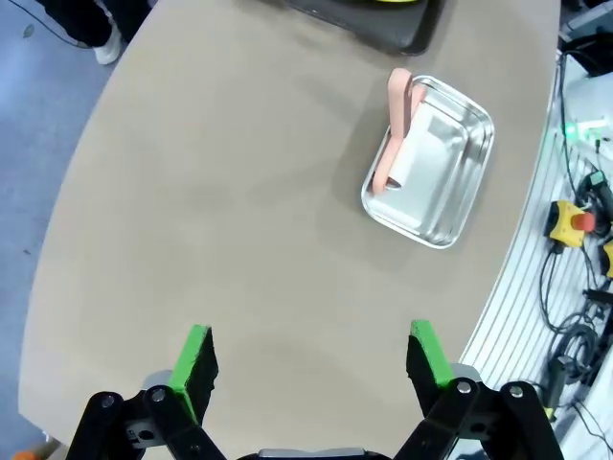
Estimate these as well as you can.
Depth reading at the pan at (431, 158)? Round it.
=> around 17 inches
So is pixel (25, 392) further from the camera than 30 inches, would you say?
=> no
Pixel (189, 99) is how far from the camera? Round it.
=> around 15 inches
